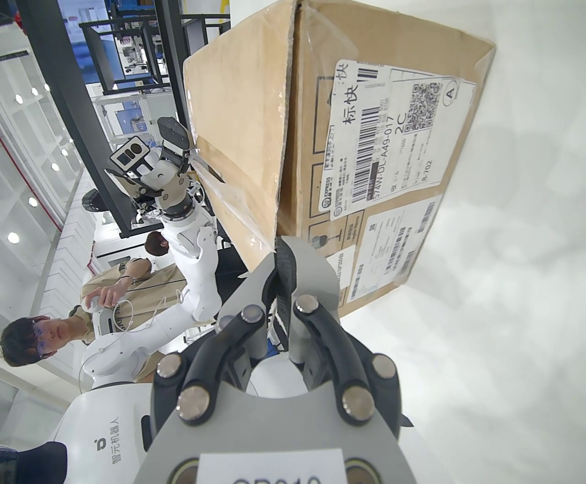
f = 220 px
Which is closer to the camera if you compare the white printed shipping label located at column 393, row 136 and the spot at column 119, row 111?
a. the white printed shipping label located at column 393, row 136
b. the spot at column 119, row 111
a
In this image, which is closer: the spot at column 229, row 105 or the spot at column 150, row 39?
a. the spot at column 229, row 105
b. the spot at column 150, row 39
a
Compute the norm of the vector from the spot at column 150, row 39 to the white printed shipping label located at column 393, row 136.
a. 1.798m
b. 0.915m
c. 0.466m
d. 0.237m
a
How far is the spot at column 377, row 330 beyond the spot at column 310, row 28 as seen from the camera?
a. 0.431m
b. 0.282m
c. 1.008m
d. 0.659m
b
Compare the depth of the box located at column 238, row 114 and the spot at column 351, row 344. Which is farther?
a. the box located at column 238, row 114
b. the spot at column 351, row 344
a
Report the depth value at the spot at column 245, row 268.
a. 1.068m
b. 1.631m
a
